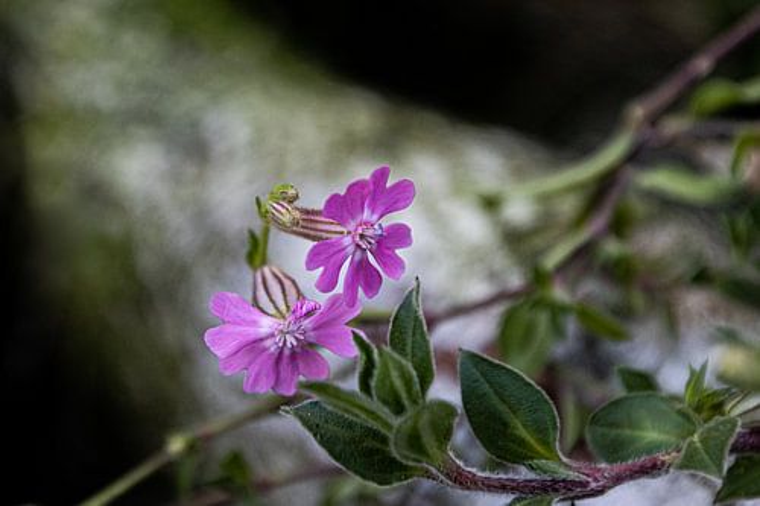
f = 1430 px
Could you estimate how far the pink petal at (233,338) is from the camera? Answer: 0.21 metres
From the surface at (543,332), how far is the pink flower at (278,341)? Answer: 0.10 metres
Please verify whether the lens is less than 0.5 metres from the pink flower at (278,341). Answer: Yep
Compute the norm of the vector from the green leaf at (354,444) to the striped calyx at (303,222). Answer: 0.04 metres
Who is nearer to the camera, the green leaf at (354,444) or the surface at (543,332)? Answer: The green leaf at (354,444)
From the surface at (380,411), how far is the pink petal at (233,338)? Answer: 0.03 metres
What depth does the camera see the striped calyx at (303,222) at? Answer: 0.23 metres
